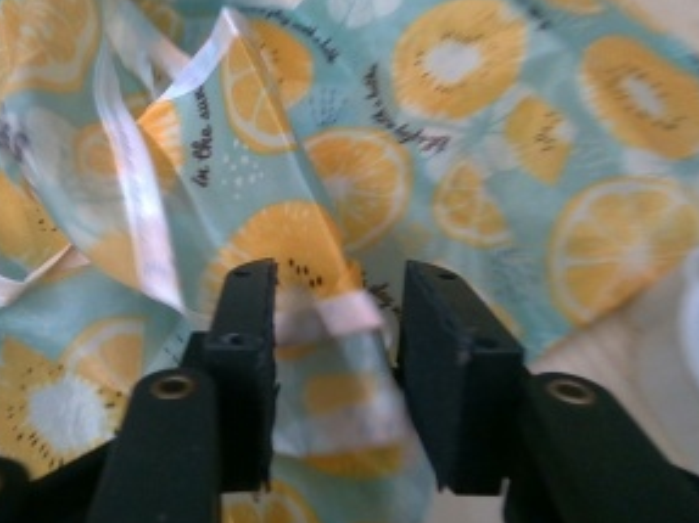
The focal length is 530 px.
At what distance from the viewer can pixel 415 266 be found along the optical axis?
4.05 inches

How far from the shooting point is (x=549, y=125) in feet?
0.585

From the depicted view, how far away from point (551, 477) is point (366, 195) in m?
0.138

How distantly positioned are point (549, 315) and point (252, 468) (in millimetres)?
118

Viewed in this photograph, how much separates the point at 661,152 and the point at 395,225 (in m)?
0.083

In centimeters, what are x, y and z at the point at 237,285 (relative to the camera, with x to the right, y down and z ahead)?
(-1.9, 0.4, 8.9)

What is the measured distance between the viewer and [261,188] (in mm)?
115

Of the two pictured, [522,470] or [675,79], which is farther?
[675,79]

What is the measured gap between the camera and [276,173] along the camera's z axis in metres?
0.113

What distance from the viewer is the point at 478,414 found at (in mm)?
74

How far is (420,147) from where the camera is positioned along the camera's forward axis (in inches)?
7.50

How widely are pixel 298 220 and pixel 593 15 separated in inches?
5.85

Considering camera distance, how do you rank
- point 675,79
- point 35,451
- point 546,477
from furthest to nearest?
point 675,79, point 35,451, point 546,477

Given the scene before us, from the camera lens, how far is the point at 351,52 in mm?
212

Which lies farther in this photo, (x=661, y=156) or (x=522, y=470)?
(x=661, y=156)

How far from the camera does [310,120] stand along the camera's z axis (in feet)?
0.669

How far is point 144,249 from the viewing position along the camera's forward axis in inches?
4.62

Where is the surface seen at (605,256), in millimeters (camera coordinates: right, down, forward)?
(75, -1, 167)

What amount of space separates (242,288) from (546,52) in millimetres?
147

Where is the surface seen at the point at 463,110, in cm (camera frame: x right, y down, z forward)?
(3.9, -5.2, 18.9)

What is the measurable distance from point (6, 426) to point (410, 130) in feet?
0.562

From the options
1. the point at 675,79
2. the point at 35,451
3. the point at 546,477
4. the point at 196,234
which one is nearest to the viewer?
the point at 546,477
